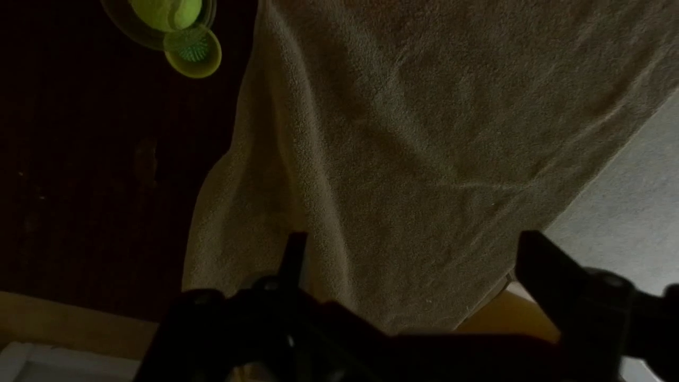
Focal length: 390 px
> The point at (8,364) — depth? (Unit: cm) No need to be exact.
168
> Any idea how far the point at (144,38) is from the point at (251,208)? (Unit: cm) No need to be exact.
28
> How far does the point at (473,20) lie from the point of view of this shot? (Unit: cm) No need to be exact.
48
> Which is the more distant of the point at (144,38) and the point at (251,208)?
point at (251,208)
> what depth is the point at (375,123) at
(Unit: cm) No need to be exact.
52
